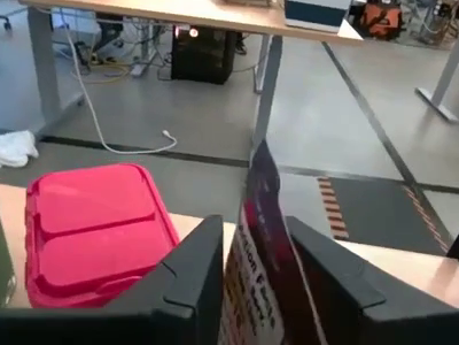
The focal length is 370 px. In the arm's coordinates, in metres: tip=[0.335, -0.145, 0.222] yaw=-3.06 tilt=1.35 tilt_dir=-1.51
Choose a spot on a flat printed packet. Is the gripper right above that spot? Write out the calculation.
Flat printed packet: at (263, 263)
Spot straight below the gripper: (254, 231)
Gap right in the image ≈ -0.001 m
Gap up in the image ≈ -0.021 m
Image right, in the arm's axes = (cos(yaw), sin(yaw)) = (cos(-3.06), sin(-3.06)) = (-0.997, -0.082)
Image up, in the arm's axes = (-sin(yaw), cos(yaw)) = (0.082, -0.997)
Move = gap right * image right + gap up * image up = -0.001 * (-0.997, -0.082) + (-0.021) * (0.082, -0.997) = (-0.001, 0.021) m
Goal = tip + move = (0.335, -0.145) + (-0.001, 0.021) = (0.334, -0.124) m
Distance to move = sqrt((-0.001)^2 + 0.021^2) = 0.021 m
Lined up (within 0.02 m)? 0.021 >= 0.02, so no
